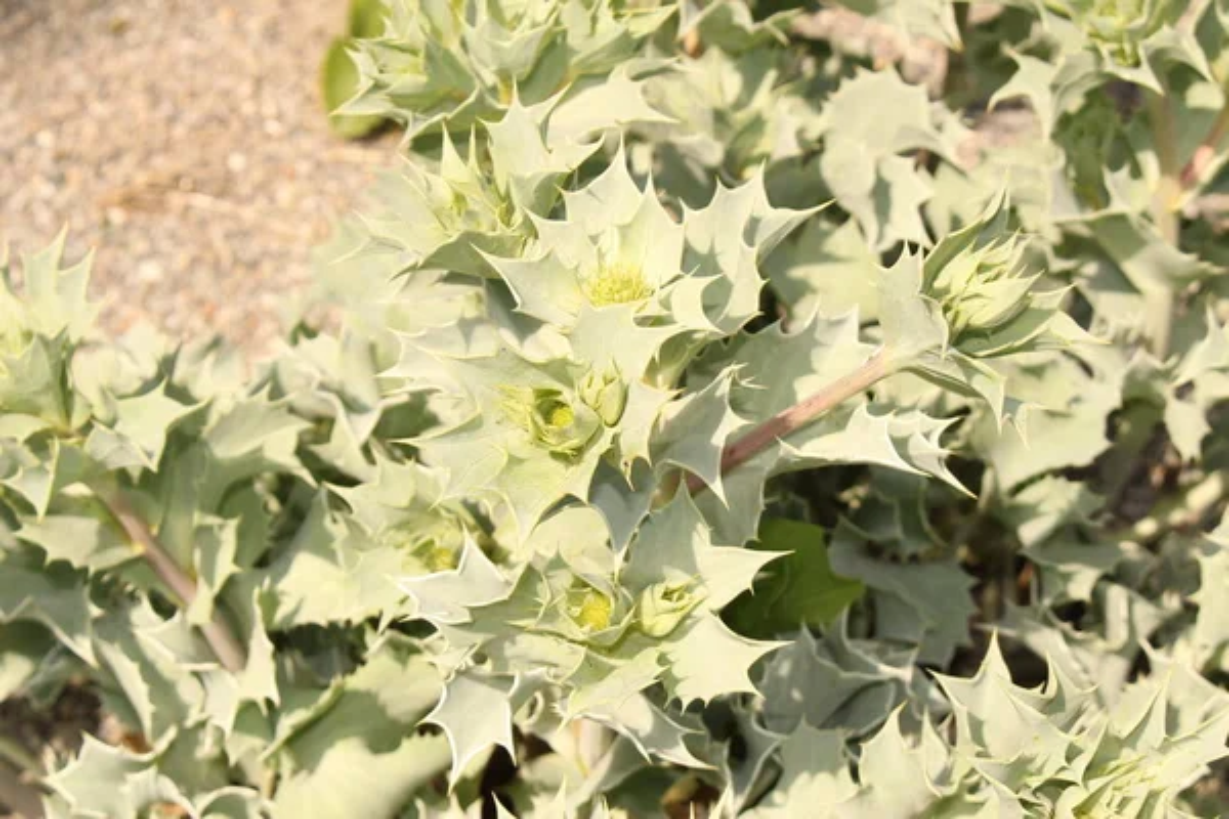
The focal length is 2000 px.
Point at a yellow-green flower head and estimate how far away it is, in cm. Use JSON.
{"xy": [982, 287], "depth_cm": 55.8}
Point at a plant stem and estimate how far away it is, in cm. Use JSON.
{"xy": [1162, 216], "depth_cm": 77.6}
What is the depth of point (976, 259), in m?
0.561
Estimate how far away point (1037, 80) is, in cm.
74.3
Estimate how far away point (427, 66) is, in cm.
64.0
